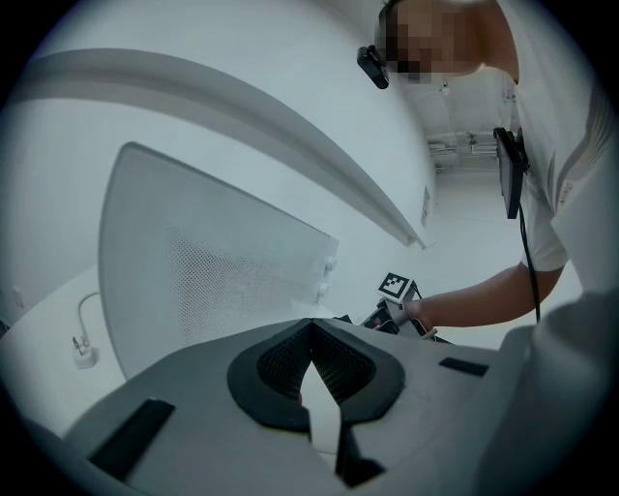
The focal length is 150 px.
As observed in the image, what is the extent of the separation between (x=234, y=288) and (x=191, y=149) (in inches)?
24.82

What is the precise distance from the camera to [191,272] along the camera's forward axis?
9.8 centimetres

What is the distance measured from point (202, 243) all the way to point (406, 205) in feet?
5.26

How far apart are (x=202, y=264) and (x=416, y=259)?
9.082ft

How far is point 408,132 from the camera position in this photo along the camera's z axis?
45.60 inches

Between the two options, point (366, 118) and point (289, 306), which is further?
point (366, 118)

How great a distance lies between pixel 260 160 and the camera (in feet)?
1.93

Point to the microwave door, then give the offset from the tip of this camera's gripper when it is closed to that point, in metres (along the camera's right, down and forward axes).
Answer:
(214, 272), offset (-0.095, -0.031, 0.008)

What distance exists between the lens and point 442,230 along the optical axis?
2024 millimetres

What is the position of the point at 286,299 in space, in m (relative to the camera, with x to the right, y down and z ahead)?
(-0.041, 0.092, 0.247)

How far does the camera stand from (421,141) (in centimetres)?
144.3

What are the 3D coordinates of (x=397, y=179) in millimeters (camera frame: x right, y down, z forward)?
(729, -572, 1060)

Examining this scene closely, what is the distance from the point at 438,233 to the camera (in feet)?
6.77

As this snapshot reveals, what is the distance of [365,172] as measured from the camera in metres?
0.79

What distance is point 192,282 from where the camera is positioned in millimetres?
100

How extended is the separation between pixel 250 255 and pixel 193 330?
0.10 metres

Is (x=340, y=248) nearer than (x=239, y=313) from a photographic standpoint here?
No

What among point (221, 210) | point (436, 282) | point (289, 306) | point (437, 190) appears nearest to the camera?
point (221, 210)
